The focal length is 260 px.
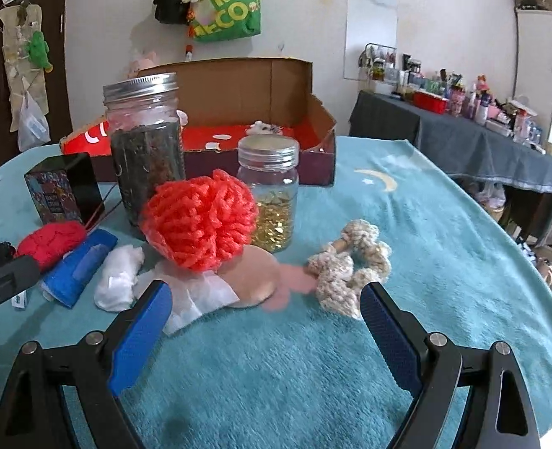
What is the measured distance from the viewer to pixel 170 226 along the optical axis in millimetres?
138

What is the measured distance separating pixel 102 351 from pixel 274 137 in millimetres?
161

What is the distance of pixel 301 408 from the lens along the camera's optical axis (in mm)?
99

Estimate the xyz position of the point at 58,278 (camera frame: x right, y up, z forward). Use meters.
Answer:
(-0.148, -0.040, 0.128)

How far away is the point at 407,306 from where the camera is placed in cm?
15.0

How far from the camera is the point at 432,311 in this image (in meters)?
0.143

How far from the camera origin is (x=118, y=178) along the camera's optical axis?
0.168 meters

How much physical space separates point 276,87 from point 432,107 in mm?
818

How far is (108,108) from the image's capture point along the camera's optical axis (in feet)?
0.450

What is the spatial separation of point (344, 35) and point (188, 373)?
146.0 centimetres

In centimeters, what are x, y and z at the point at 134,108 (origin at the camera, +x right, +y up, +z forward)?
(-9.2, 7.5, 13.8)

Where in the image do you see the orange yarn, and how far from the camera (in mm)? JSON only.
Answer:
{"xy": [200, 223], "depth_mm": 133}

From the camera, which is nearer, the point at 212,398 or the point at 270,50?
the point at 212,398

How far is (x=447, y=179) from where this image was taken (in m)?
0.321

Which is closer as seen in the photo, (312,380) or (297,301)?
(312,380)

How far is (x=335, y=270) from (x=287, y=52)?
1.324 m

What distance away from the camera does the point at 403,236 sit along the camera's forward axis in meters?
0.212

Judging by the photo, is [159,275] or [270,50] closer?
[159,275]
